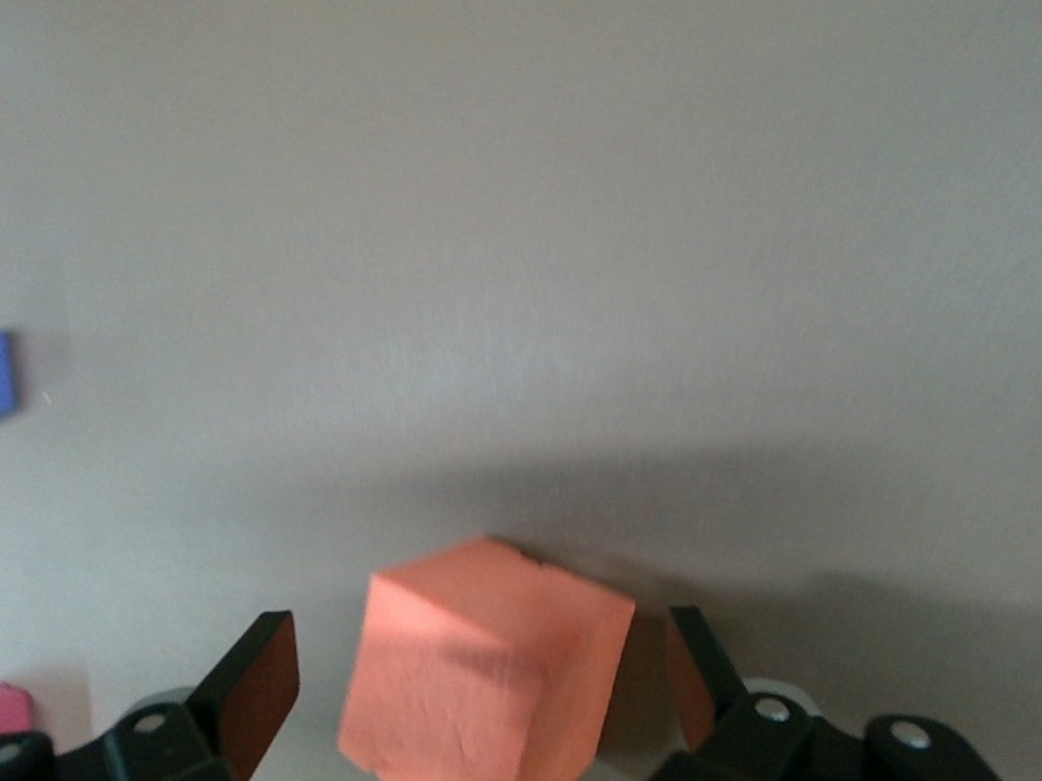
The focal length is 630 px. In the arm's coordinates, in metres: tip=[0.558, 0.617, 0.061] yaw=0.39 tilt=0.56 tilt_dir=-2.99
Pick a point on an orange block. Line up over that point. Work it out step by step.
Orange block: pixel (490, 667)
Spot straight below the gripper: (483, 622)
Offset right in the picture ~ 0.006 m
Offset up in the picture ~ -0.008 m
Picture right, in the arm's axes = (cos(yaw), sin(yaw)) = (cos(0.39), sin(0.39)) = (0.925, 0.380)
Picture up, in the arm's axes = (-sin(yaw), cos(yaw)) = (-0.380, 0.925)
Move = offset right * picture right + offset up * picture up = 0.006 * (0.925, 0.380) + (-0.008) * (-0.380, 0.925) = (0.009, -0.005) m
Goal = tip + move = (0.558, 0.617) + (0.009, -0.005) = (0.567, 0.612) m
Length of the move = sqrt(0.009**2 + (-0.005)**2) = 0.010 m
Lined up to begin with (within 0.02 m)? 0.010 < 0.02, so yes
